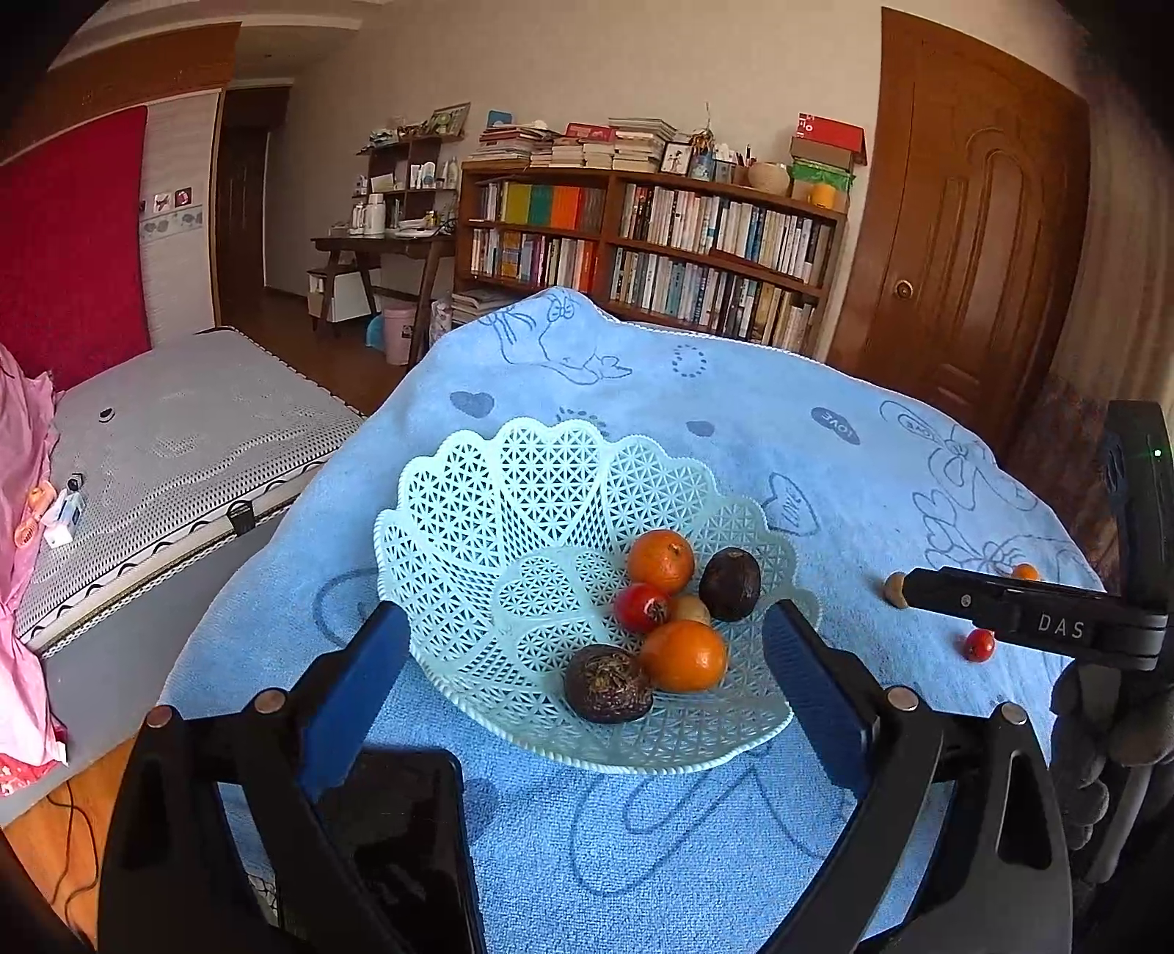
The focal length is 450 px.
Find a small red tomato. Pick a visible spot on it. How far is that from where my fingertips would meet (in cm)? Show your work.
Where the fingertips would meet: pixel (581, 598), depth ≈ 13.1 cm
Small red tomato: pixel (642, 607), depth ≈ 21.4 cm
Forward = object depth - fingertip depth = 21.4 - 13.1 = 8.3 cm
Right of the fingertips ≈ 3.0 cm
Down from the fingertips ≈ 2.7 cm
Distance = √(forward² + right² + down²) = √(8.3² + 3.0² + 2.7²) = 9.2 cm
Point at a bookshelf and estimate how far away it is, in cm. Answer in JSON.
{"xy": [764, 269], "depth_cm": 125.7}
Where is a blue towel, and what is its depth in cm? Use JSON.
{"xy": [874, 485], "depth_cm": 39.8}
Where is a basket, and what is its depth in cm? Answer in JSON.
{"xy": [503, 548], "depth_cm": 25.3}
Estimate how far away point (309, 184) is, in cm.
287.7
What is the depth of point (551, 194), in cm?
162.0
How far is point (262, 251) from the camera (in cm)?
387.5
